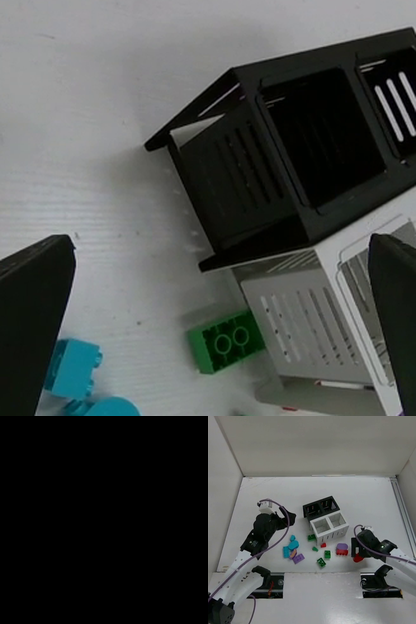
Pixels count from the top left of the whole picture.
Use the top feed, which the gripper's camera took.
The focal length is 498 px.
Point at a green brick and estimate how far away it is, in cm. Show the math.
Location: (227, 342)
Endpoints: (193, 354), (258, 328)
Apparent size = sqrt((258 - 193)^2 + (354 - 328)^2) = 70 px
Real size ≈ 5.1 cm
Distance from the camera = focal length * real size / apparent size = 498 * 5.1 / 70 = 36.3 cm
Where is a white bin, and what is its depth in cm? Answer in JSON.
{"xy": [310, 317], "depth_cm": 31.4}
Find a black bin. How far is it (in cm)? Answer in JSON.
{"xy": [233, 178], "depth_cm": 32.5}
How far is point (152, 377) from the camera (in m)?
0.34
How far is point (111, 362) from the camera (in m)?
0.33
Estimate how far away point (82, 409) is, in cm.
28.5
